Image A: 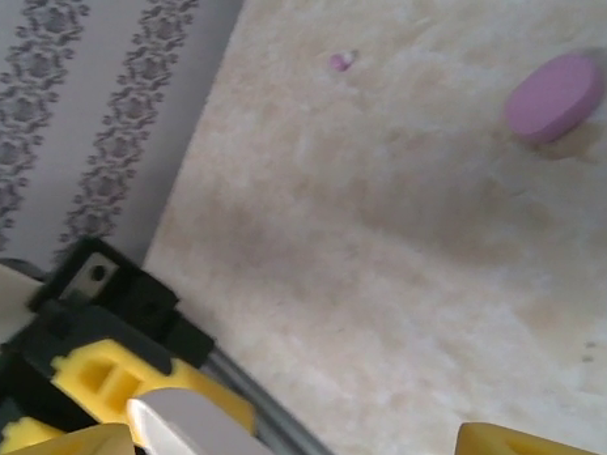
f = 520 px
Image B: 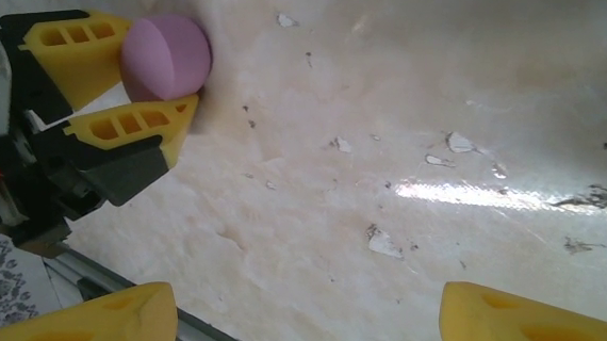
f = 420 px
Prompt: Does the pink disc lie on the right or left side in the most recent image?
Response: left

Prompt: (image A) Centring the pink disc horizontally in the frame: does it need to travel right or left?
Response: left

